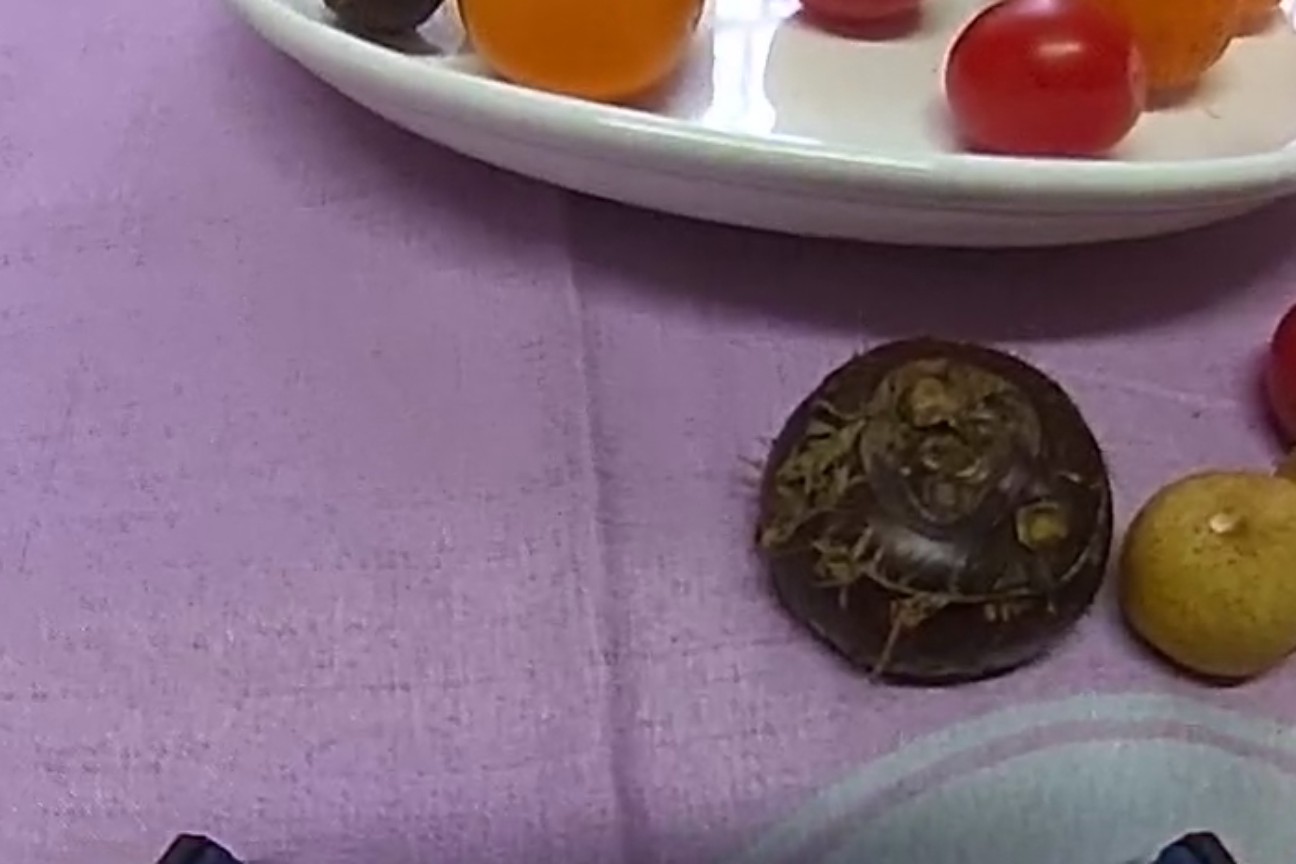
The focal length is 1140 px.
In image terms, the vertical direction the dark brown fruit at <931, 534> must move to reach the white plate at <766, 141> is up.
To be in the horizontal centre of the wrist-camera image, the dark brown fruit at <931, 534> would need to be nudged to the left.
